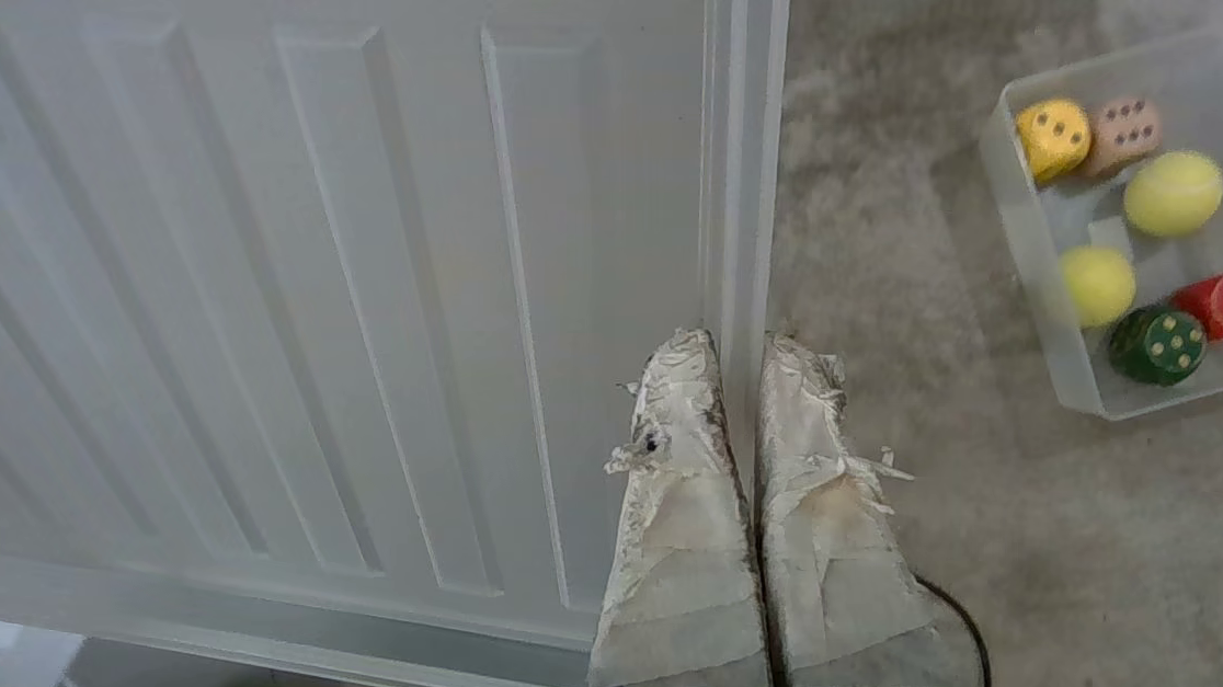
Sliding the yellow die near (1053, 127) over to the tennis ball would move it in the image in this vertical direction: down.
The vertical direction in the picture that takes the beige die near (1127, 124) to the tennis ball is down.
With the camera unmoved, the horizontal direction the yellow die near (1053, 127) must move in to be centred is left.
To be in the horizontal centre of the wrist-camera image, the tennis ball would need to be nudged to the left.
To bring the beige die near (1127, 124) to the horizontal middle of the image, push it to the left.
